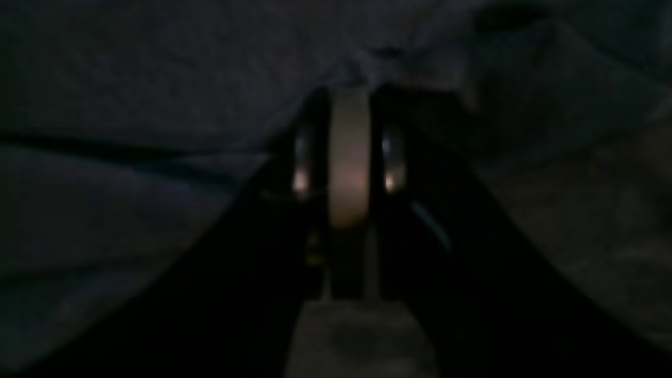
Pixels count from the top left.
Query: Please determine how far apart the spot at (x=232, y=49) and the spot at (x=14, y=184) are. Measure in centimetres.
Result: 8.9 cm
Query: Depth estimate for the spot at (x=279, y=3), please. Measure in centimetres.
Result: 14.0 cm
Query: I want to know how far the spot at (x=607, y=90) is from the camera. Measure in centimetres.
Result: 13.2 cm
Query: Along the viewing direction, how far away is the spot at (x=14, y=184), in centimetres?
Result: 16.9 cm
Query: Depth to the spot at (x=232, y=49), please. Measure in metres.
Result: 0.148 m
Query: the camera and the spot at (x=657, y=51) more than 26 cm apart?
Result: No
